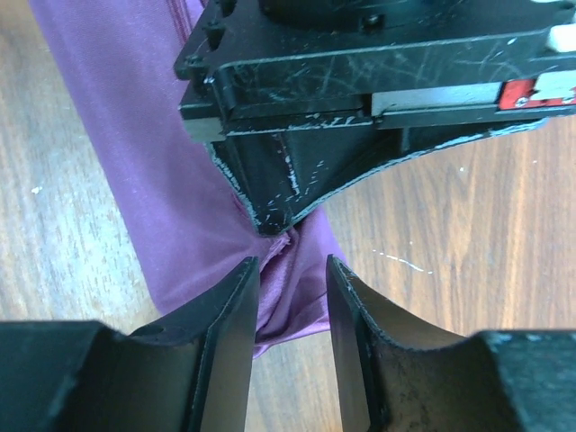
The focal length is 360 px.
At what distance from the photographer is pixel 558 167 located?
0.238m

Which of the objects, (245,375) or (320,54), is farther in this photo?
(245,375)

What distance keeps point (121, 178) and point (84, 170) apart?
0.016m

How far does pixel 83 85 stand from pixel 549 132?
27.4 cm

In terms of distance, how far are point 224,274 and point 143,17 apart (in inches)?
4.94

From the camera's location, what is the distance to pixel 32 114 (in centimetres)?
15.2

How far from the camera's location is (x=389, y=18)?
0.247 ft

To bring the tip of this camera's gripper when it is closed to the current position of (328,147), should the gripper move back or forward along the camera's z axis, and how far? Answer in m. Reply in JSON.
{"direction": "back", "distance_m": 0.022}

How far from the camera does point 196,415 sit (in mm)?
67

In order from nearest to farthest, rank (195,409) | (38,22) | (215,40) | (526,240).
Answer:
(195,409) → (215,40) → (38,22) → (526,240)

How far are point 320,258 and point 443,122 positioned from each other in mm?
111

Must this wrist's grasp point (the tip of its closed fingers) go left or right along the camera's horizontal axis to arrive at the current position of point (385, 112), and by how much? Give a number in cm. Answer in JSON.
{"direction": "right", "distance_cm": 2.4}

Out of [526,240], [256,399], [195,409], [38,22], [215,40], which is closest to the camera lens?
[195,409]

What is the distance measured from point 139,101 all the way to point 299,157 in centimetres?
8.6

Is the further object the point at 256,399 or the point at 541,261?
the point at 541,261

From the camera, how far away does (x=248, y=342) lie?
0.118 m

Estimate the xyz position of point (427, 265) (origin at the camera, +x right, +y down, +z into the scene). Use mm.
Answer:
(82, 27, 219)

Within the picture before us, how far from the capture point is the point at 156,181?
16.9 centimetres

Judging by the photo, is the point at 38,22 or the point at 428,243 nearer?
the point at 38,22

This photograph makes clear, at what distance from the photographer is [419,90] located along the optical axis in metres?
0.082

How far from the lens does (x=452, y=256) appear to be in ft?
0.733

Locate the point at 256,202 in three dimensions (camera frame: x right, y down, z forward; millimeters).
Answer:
(-16, -8, 152)

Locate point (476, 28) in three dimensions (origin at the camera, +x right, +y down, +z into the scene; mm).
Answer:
(37, -39, 71)

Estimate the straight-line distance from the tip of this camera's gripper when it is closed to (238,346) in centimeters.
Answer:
5.5

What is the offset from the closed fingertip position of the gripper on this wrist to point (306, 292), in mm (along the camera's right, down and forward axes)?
(7, 19, 36)

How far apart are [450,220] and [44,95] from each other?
22.3 cm

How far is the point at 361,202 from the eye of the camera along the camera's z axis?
0.658 ft
